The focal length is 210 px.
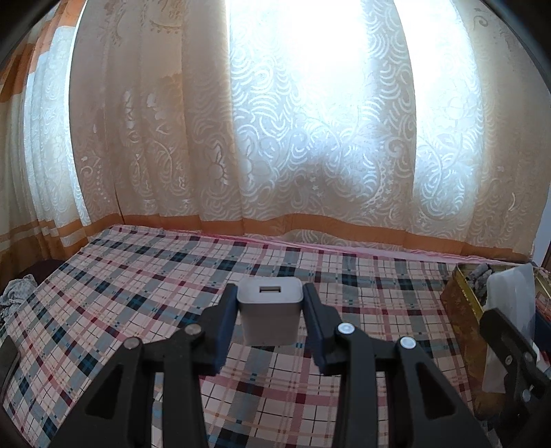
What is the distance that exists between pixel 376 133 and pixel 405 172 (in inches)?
2.79

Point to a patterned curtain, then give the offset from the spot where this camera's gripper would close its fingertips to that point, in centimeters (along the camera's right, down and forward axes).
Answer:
[310,138], offset (6.4, -18.7, 17.0)

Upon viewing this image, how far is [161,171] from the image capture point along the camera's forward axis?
33.9 centimetres

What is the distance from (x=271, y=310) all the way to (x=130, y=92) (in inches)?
17.02

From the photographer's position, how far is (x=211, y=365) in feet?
0.21

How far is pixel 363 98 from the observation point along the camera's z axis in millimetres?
222

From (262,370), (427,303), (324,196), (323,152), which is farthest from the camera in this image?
(324,196)

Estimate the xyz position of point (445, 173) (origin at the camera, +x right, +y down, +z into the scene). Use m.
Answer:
(0.269, -0.095, 0.228)

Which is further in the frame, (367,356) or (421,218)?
(421,218)

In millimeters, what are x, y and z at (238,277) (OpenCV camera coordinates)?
(-41, 56, 272)

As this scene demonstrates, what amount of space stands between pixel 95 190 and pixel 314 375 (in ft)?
1.84

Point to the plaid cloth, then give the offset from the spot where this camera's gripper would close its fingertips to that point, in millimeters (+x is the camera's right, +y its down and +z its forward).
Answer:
(172, 286), offset (-128, 32, 122)

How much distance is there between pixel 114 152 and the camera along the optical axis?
32.7cm

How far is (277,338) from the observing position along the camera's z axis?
0.413 feet

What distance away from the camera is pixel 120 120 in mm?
290

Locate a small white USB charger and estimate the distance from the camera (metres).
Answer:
[269, 315], 0.114 metres

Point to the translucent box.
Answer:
(510, 300)

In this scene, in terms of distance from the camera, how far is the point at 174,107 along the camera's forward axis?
278 mm

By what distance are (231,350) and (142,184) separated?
1.174 feet

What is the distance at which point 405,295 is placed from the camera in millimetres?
226

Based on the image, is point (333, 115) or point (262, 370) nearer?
point (262, 370)
